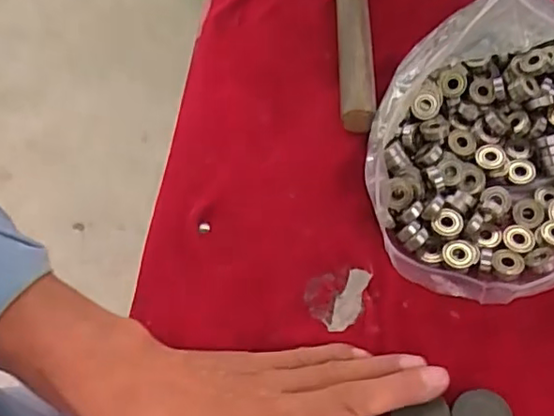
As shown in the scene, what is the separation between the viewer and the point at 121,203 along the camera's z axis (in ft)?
5.197

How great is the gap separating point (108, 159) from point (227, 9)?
108.0 cm

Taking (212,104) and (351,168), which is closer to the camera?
(351,168)

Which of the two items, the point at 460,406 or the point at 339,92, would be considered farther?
the point at 339,92

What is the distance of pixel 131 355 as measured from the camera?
32.9 centimetres

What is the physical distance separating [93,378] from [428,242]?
22.2 cm

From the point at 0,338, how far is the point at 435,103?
1.054 ft

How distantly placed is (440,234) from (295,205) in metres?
0.108

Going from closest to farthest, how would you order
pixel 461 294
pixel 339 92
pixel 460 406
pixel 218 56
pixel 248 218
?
pixel 460 406, pixel 461 294, pixel 248 218, pixel 339 92, pixel 218 56

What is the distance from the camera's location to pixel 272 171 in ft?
1.543

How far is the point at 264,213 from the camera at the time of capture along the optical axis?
44.6 centimetres

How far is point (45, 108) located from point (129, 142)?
290mm

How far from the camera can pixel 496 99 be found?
0.448 metres

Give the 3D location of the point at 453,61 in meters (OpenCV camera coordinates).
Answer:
(0.132, -0.110, 0.441)

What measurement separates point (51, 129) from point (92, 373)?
1.469 meters

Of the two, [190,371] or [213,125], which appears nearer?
[190,371]

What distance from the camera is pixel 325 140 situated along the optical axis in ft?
1.571

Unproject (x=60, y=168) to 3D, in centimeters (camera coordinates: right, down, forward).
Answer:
(-56.8, -10.6, 166.0)

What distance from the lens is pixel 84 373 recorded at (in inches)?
12.33

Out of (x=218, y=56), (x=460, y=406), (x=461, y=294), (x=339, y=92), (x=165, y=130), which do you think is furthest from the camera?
(x=165, y=130)

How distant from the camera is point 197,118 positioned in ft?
1.687

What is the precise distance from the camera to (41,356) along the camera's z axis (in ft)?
1.025

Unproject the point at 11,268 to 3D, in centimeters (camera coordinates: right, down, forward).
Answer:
(-14.7, 3.3, 35.4)
